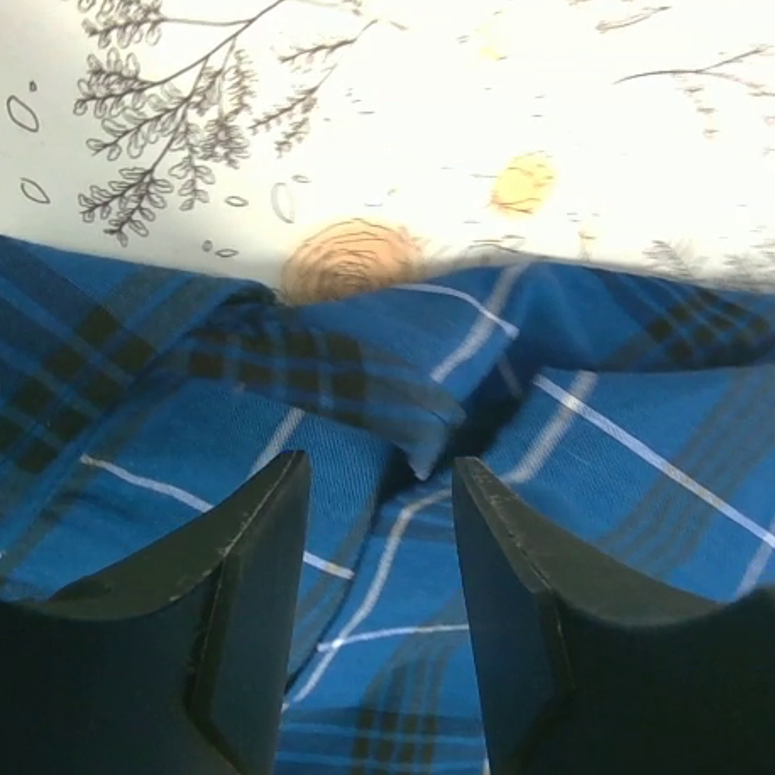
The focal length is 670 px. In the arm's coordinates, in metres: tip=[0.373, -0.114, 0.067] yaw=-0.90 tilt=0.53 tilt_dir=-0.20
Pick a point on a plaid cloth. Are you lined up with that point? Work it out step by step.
Plaid cloth: at (76, 403)
Where the gripper would land: (346, 427)
Gap right in the picture ~ -0.057 m
Gap up in the picture ~ 0.021 m
Picture right, in the arm's axes = (cos(yaw), sin(yaw)) = (cos(-0.90), sin(-0.90)) = (0.622, -0.783)
Picture up, in the arm's axes = (-sin(yaw), cos(yaw)) = (0.783, 0.622)
Move = gap right * picture right + gap up * picture up = -0.057 * (0.622, -0.783) + 0.021 * (0.783, 0.622) = (-0.019, 0.058) m
Target = tip + move = (0.373, -0.114) + (-0.019, 0.058) = (0.354, -0.056) m
Distance to move = sqrt((-0.019)**2 + 0.058**2) = 0.061 m
Lined up (within 0.02 m)? 0.061 >= 0.02, so no
